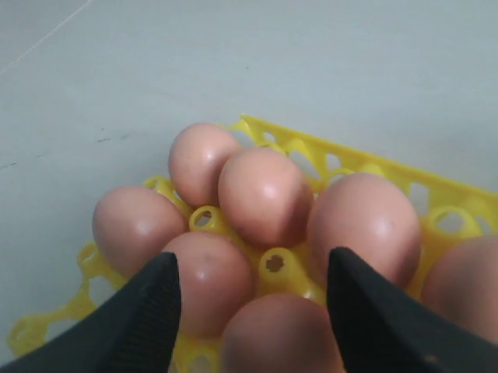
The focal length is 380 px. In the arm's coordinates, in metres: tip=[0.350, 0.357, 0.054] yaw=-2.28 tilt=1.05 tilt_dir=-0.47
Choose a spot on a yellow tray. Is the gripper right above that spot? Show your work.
Yellow tray: at (350, 159)
Spot straight below the gripper: (264, 291)
Gap right in the picture ≈ 0.034 m
Gap up in the picture ≈ 0.077 m
Picture right, in the arm's axes = (cos(yaw), sin(yaw)) = (cos(-2.28), sin(-2.28)) = (-0.651, -0.759)
Picture up, in the arm's axes = (-sin(yaw), cos(yaw)) = (0.759, -0.651)
Move = gap right * picture right + gap up * picture up = 0.034 * (-0.651, -0.759) + 0.077 * (0.759, -0.651) = (0.036, -0.076) m
Goal = tip + move = (0.350, 0.357) + (0.036, -0.076) = (0.386, 0.281) m
Distance to move = sqrt(0.036^2 + (-0.076)^2) = 0.084 m
Lined up (within 0.02 m)? 0.084 >= 0.02, so no
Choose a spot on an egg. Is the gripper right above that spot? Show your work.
Egg: at (276, 335)
Spot straight below the gripper: (264, 291)
Gap right in the picture ≈ 0.005 m
Gap up in the picture ≈ -0.015 m
Picture right, in the arm's axes = (cos(yaw), sin(yaw)) = (cos(-2.28), sin(-2.28)) = (-0.651, -0.759)
Picture up, in the arm's axes = (-sin(yaw), cos(yaw)) = (0.759, -0.651)
Move = gap right * picture right + gap up * picture up = 0.005 * (-0.651, -0.759) + (-0.015) * (0.759, -0.651) = (-0.015, 0.006) m
Goal = tip + move = (0.350, 0.357) + (-0.015, 0.006) = (0.335, 0.363) m
Distance to move = sqrt((-0.015)^2 + 0.006^2) = 0.016 m
Lined up (within 0.02 m)? 0.016 < 0.02, so yes
